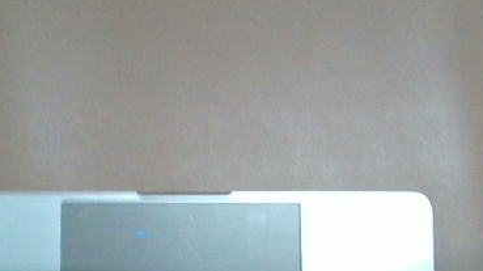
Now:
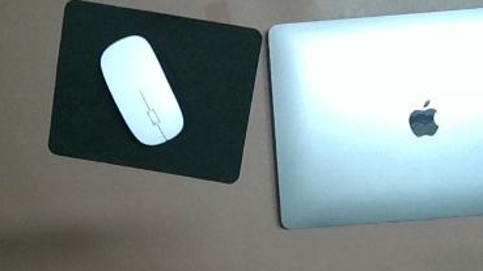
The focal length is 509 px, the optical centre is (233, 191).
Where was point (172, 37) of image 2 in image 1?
out of view
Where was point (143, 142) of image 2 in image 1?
out of view
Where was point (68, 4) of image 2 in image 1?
out of view
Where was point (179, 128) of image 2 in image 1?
out of view
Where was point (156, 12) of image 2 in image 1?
out of view
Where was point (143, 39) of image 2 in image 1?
out of view
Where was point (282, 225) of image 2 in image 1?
out of view
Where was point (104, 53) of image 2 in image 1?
out of view
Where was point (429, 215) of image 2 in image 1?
out of view
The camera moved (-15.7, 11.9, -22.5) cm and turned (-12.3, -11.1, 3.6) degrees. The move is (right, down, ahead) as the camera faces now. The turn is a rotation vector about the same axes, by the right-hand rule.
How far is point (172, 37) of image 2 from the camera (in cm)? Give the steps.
Same point in image 1: out of view, so can't triangulate
Estimated depth ≈ 52.1 cm
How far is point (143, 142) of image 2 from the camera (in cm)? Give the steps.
Same point in image 1: out of view, so can't triangulate
Estimated depth ≈ 52.1 cm
